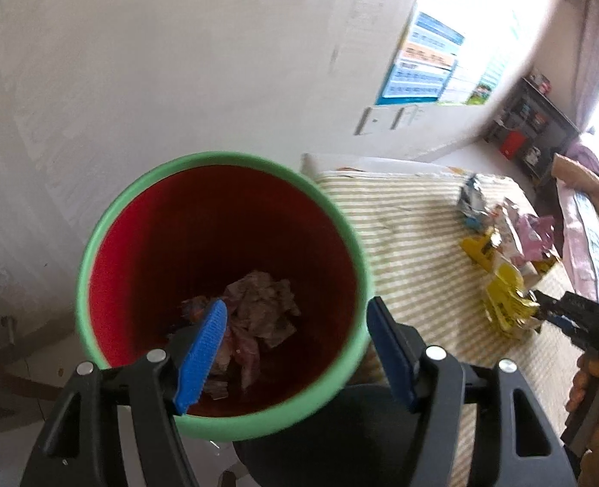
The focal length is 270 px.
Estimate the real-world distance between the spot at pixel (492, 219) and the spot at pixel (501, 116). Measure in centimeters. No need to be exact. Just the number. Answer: 224
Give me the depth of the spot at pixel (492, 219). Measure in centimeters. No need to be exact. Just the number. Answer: 30
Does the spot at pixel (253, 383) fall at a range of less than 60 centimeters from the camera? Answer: yes
